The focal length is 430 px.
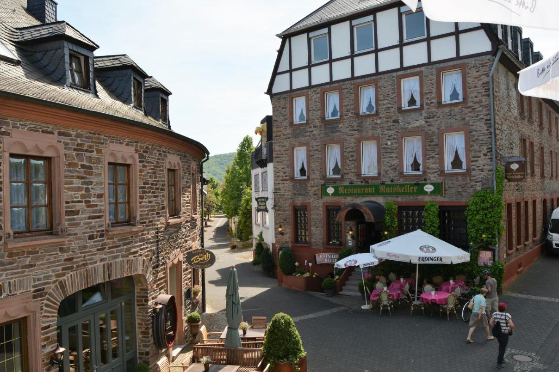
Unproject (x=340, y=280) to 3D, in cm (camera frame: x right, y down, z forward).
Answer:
(270, 417, 1912)

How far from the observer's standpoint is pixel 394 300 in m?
15.6

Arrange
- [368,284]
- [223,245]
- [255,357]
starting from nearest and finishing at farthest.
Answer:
[255,357] < [368,284] < [223,245]

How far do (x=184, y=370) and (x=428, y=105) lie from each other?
14.0m

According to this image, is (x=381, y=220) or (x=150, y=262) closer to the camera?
(x=150, y=262)

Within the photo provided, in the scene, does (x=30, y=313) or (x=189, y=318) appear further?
(x=189, y=318)

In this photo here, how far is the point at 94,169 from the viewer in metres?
9.01

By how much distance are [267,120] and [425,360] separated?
18.3 meters

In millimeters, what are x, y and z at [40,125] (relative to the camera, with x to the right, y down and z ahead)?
(-4273, -1073, 7697)

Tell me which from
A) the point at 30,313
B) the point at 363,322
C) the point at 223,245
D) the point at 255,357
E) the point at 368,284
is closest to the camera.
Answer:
the point at 30,313

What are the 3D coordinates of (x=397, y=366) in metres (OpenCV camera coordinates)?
(2.92, 4.47, 10.71)

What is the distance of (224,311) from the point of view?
57.5 feet

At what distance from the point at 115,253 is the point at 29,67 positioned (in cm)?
428

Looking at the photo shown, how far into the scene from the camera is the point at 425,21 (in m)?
18.0

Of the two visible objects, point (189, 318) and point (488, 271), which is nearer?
point (189, 318)

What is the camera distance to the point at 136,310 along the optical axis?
10.9m

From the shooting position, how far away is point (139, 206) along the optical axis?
34.4 feet

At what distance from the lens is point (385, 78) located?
63.1ft

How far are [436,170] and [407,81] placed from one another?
407cm

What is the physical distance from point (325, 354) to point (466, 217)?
894cm

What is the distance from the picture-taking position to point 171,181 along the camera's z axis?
504 inches

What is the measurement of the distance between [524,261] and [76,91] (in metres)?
19.9

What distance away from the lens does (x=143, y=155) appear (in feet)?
35.2
